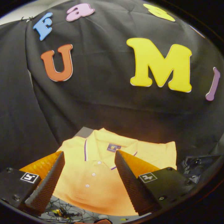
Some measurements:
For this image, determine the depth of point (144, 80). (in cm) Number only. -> 50.2
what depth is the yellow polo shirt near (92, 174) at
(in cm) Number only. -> 19.4
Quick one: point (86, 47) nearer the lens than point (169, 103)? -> Yes.
